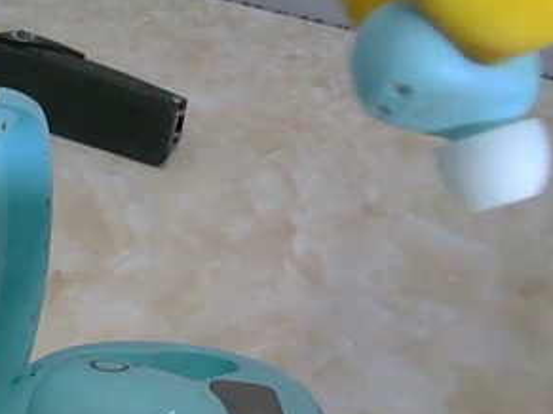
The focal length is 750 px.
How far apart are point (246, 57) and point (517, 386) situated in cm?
31.5

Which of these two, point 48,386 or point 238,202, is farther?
point 238,202

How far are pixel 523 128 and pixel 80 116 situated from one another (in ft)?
1.127

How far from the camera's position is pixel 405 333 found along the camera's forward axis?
0.322m

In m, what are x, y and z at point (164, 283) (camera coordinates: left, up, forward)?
(0.049, -0.033, 0.322)

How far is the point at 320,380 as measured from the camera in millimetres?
290

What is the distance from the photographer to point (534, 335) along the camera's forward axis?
33.5 centimetres

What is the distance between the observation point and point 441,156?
0.305 ft

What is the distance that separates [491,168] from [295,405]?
0.115ft

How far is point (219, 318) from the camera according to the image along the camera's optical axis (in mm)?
310

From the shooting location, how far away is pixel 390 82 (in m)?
0.085

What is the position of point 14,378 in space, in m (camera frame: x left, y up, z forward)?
(0.032, -0.021, 0.086)

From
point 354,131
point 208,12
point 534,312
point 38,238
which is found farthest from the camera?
point 208,12

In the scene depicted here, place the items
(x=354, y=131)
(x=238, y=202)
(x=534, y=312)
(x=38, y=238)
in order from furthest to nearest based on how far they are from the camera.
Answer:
(x=354, y=131), (x=238, y=202), (x=534, y=312), (x=38, y=238)

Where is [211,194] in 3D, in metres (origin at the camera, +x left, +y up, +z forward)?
(0.034, 0.006, 0.386)

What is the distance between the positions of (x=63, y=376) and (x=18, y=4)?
55.8cm

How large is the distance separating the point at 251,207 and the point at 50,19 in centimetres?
27.2

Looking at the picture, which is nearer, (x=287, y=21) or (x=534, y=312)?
(x=534, y=312)

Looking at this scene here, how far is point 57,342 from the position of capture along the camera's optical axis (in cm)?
28.2

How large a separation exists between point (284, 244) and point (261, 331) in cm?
6.3

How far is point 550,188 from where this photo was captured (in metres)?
0.446

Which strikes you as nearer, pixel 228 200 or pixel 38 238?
pixel 38 238

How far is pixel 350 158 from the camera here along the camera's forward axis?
442mm
